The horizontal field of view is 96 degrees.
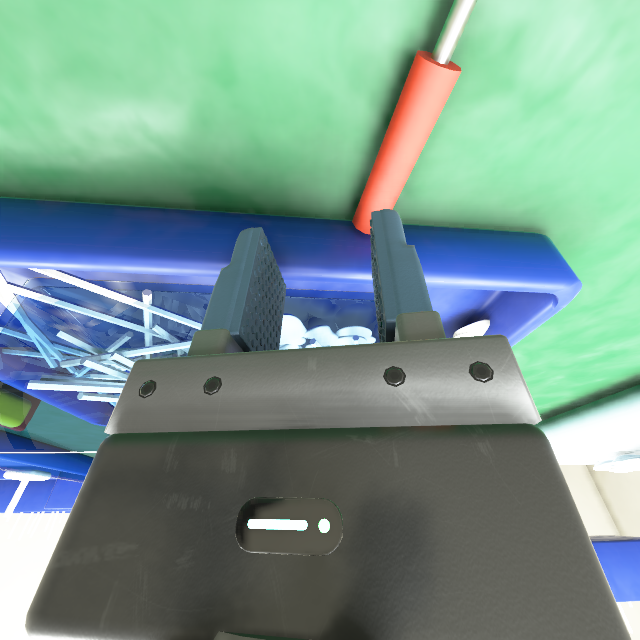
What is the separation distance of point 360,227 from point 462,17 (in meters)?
0.091

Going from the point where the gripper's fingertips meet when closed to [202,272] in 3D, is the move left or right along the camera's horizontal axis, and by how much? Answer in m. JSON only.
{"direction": "left", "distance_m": 0.065}

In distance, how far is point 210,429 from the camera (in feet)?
0.207

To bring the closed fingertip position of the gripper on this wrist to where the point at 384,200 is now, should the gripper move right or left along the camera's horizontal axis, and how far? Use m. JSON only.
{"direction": "right", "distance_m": 0.034}

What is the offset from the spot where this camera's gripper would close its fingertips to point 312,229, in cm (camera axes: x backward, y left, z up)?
(-4.6, 0.6, 2.6)

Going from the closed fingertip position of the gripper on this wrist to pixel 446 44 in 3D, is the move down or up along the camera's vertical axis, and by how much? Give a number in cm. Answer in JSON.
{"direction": "up", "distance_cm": 7.5}

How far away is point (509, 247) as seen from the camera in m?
0.181

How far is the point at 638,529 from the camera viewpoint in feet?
4.815

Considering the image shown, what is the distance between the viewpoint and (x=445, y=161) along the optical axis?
6.20 inches

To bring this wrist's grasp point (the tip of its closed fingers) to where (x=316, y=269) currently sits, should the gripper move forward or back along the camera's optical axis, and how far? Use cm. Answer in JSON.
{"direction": "forward", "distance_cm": 3.0}

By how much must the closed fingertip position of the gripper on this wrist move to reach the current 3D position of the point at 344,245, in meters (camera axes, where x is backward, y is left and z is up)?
(-0.040, -0.013, 0.014)

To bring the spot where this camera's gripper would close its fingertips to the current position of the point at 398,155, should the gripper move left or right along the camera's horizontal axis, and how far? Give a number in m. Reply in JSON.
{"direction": "right", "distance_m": 0.036}

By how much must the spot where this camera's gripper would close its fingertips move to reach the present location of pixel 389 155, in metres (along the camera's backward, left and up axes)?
(-0.010, -0.032, 0.050)

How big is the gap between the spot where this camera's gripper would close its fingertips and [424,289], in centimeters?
5.8

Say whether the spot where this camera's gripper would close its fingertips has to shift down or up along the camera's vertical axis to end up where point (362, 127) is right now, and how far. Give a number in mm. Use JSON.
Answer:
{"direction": "up", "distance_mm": 67}

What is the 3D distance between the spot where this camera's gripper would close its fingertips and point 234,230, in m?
0.068

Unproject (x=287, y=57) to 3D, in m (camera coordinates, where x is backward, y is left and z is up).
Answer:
(-0.120, 0.014, 0.111)

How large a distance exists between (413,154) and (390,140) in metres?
0.013

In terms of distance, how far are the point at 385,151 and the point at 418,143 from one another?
1.5 cm

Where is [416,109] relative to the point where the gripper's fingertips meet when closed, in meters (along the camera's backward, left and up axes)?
(0.007, -0.040, 0.060)
